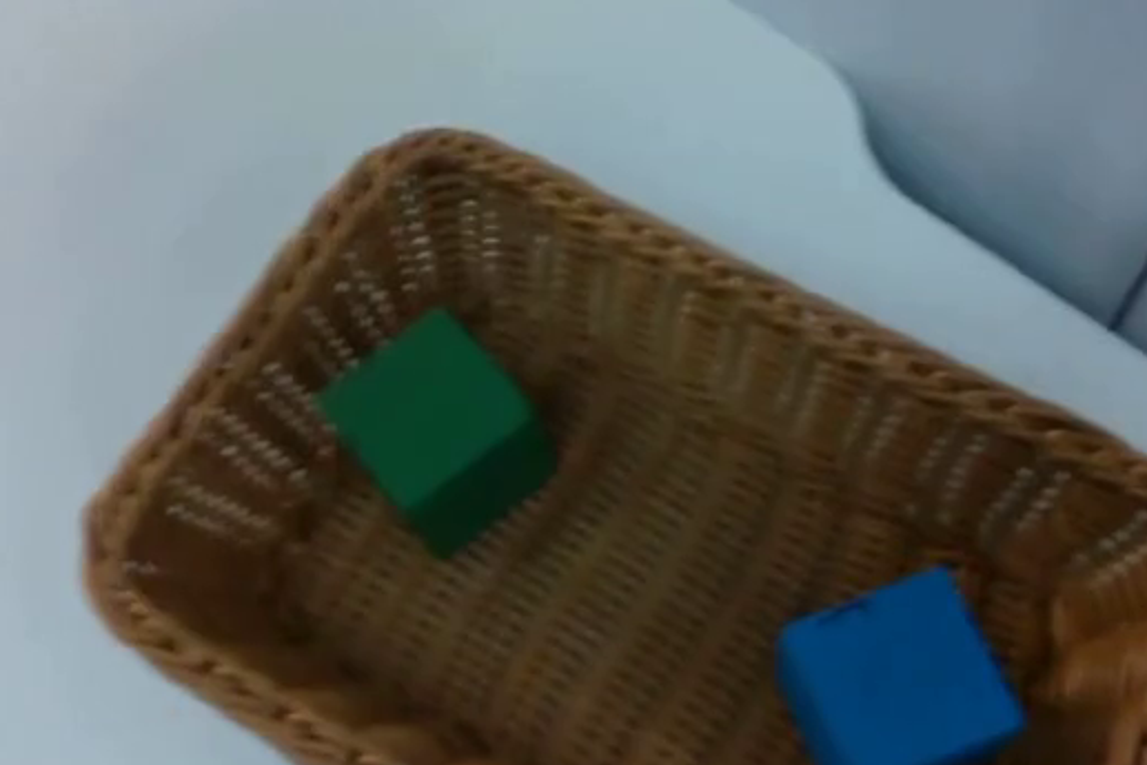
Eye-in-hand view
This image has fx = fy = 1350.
1. I need the blue cube seen at [895, 688] at the green cube seen at [438, 420]. Do I move it left or right in the picture?
left
2. The green cube seen at [438, 420] stays put; if you carried the basket seen at [773, 455] there, would you move it right or left across the image?
left
3. is a 0.02 m opening between the fingers wide enough for the green cube seen at [438, 420]? (Y/N)
N
4. With the blue cube seen at [895, 688] as the fixed target, is the green cube seen at [438, 420] moved down or up in the image?
down
5. Should the basket seen at [773, 455] go down or up in the frame in order to reach the blue cube seen at [895, 688]?
down
